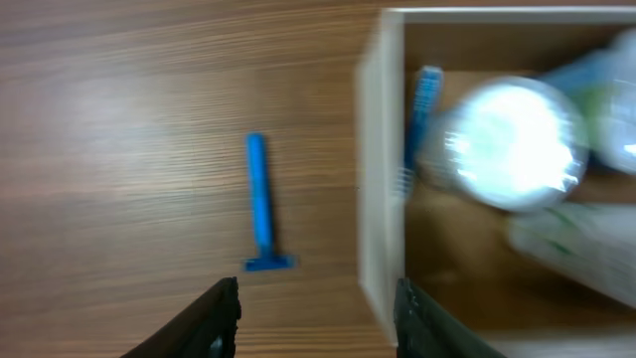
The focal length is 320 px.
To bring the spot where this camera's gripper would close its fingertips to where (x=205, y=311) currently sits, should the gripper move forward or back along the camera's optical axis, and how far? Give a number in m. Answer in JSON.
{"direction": "back", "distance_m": 0.025}

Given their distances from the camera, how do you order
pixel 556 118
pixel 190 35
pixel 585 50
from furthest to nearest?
1. pixel 190 35
2. pixel 585 50
3. pixel 556 118

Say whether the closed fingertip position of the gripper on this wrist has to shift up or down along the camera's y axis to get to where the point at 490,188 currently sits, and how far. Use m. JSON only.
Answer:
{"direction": "up", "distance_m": 0.028}

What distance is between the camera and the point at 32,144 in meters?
0.27

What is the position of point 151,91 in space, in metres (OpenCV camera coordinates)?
(-0.142, -0.074, 0.272)

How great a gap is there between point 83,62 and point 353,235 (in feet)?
0.89

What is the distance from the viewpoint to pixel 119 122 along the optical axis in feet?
0.89

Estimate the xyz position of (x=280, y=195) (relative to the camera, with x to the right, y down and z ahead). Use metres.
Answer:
(-0.033, 0.013, 0.278)

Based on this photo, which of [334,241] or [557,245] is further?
[334,241]

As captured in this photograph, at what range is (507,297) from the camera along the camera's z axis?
0.918 ft

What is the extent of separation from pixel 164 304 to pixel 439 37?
11.79 inches

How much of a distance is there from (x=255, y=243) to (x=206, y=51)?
0.554 ft

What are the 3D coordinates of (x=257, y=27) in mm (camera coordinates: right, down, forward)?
(-52, -130, 274)

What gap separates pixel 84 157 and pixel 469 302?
355mm

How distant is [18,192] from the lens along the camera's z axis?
0.886ft

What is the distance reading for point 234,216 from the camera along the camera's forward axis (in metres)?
0.28

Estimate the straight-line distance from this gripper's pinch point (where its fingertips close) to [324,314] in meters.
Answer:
0.20

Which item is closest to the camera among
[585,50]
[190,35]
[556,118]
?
[556,118]

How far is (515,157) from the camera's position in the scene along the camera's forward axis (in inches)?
7.91

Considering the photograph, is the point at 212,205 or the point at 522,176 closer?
the point at 522,176

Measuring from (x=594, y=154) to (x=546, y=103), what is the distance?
1.61 inches

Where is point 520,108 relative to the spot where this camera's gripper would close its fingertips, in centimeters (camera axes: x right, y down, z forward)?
(12.6, -7.8, 10.3)

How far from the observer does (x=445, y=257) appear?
11.17 inches

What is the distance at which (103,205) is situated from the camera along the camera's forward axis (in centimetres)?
27.3

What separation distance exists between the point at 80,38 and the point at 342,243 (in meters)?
0.28

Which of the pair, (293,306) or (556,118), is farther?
(293,306)

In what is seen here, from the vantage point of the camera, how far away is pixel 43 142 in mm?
270
